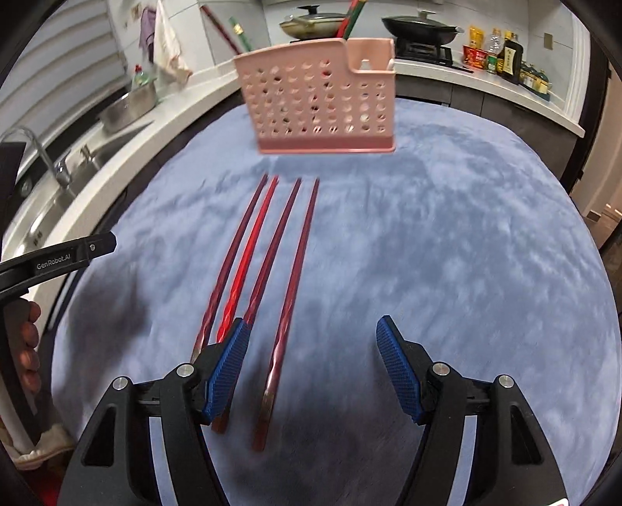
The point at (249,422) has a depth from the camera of 12.2 cm.
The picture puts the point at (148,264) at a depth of 20.6 cm.
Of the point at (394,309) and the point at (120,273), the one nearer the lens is the point at (394,309).
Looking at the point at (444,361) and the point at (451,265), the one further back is the point at (451,265).
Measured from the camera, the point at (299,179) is 24.5 cm away.
